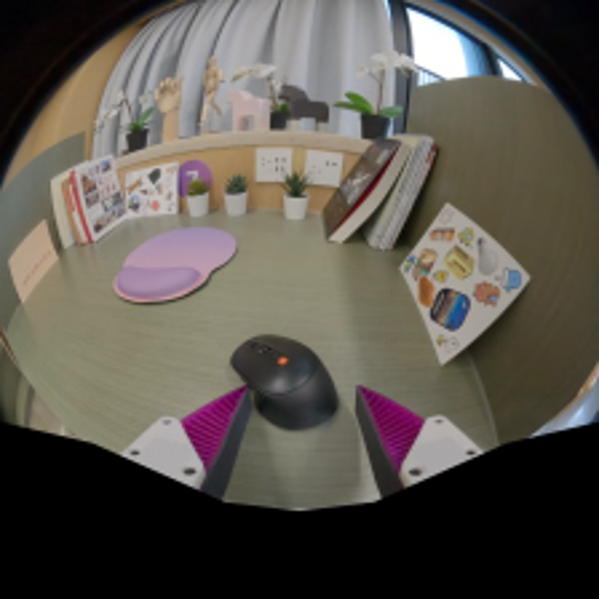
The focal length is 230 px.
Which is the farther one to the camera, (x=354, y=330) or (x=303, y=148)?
(x=303, y=148)

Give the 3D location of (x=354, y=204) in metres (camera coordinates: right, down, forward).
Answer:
(0.100, -0.174, 0.400)

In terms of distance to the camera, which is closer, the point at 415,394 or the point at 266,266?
the point at 415,394

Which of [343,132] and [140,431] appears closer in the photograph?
[140,431]

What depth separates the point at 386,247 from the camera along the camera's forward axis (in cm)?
44.3

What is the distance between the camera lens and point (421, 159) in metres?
0.32

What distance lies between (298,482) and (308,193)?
22.89 inches

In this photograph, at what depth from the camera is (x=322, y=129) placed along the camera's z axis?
51.8cm

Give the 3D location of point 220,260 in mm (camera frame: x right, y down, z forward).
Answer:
(-129, -62, 362)

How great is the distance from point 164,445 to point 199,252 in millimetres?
362

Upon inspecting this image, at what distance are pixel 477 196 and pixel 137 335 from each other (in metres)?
0.49

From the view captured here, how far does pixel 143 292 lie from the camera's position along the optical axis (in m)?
0.28

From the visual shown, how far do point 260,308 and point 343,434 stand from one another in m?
0.18

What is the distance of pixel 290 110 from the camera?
0.47 metres

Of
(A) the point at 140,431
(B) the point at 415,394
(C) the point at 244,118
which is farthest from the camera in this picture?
(C) the point at 244,118

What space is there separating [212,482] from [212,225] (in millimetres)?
512

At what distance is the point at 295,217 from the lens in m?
0.52

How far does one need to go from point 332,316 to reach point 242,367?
13.8 centimetres

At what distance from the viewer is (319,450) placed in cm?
16.3

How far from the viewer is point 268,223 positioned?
50.5cm

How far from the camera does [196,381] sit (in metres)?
0.20

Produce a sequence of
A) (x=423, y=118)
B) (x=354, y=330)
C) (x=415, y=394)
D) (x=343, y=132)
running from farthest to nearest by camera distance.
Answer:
(x=343, y=132)
(x=423, y=118)
(x=354, y=330)
(x=415, y=394)

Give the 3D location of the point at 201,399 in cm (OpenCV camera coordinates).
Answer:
(-9.1, 9.4, 19.0)
